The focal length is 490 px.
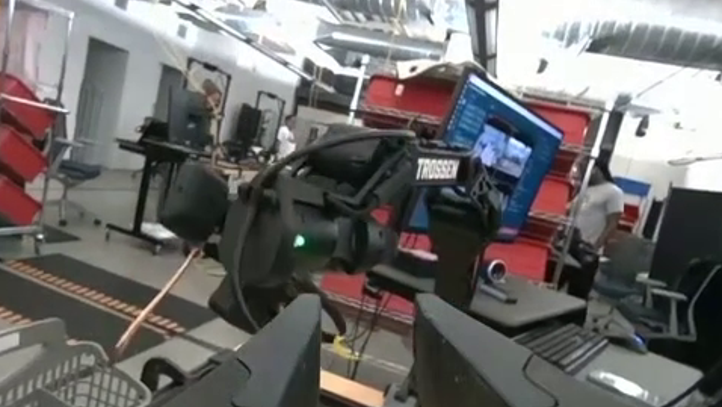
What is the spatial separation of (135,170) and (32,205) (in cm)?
177.9

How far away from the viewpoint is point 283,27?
5359 millimetres

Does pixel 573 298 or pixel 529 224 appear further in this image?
pixel 529 224

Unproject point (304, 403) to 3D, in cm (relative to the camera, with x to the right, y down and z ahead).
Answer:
(-0.9, 3.2, 7.7)

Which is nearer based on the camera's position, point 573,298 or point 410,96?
point 573,298

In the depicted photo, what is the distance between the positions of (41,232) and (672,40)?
518.0 centimetres

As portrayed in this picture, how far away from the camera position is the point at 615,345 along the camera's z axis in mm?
1427

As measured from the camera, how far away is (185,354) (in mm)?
2611

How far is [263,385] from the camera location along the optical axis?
63 mm

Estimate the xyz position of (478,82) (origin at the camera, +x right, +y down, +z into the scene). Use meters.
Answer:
(0.297, -0.308, 1.299)

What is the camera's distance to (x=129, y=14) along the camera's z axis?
16.316 ft

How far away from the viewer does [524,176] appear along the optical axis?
1.657 m

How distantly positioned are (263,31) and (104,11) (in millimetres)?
1611

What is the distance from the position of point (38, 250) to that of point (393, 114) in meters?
2.916

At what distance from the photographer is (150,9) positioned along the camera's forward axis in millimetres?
5051

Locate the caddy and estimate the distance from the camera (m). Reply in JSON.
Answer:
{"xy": [5, 389], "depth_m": 0.385}

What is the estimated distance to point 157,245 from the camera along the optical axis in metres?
4.468

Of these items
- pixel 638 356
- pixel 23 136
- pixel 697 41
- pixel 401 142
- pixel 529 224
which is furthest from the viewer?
pixel 697 41
